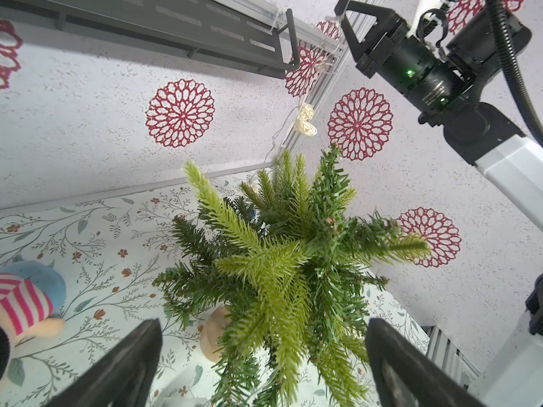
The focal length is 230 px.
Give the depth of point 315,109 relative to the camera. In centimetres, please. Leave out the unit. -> 80.4
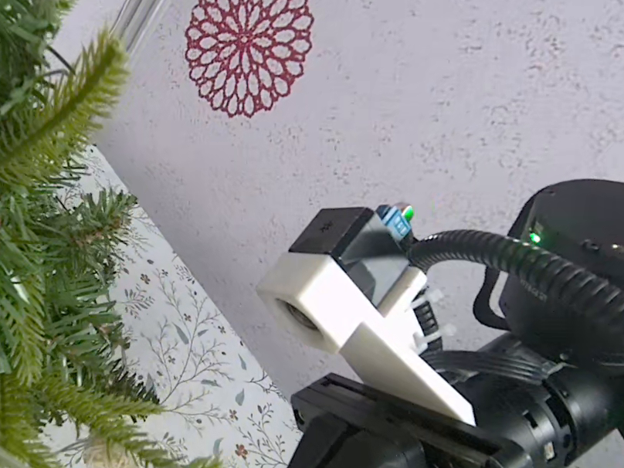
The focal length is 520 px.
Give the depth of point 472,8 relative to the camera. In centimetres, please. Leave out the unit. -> 68.4
